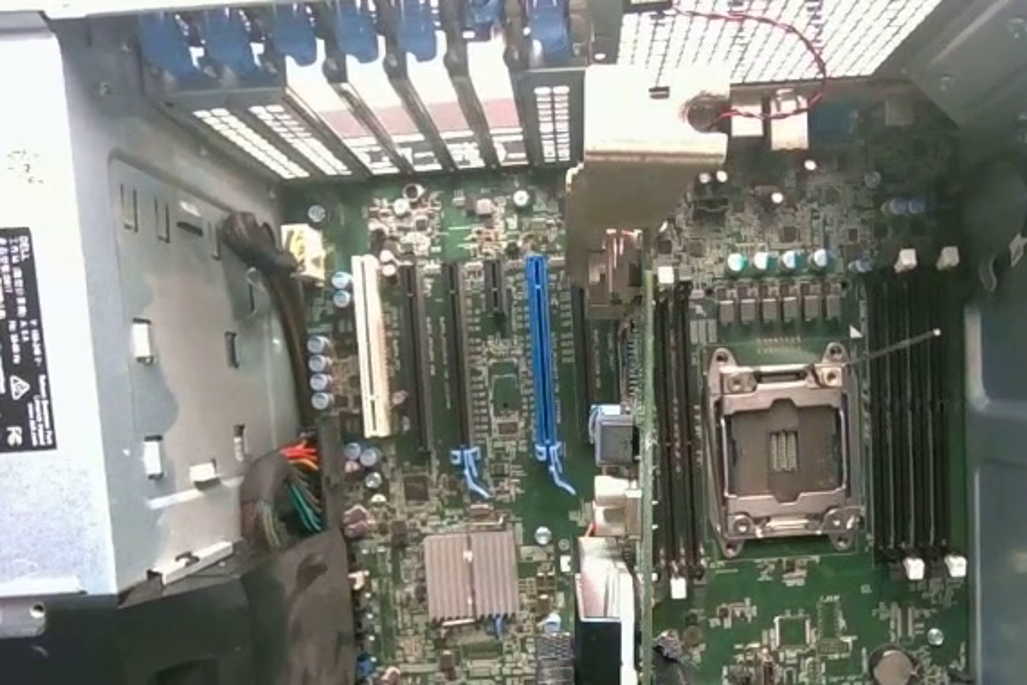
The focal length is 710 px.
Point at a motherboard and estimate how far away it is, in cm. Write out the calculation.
Position in the image: (481, 397)
Opposite edges: (347, 484), (959, 411)
Size in the image = sqrt((959 - 347)^2 + (484 - 411)^2) = 616 px
Actual size ≈ 30.4 cm
Depth = focal length * actual size / size in the image = 710 * 30.4 / 616 = 35.0 cm
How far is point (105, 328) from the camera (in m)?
0.213
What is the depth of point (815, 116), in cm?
33.1
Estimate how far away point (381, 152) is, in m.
0.310
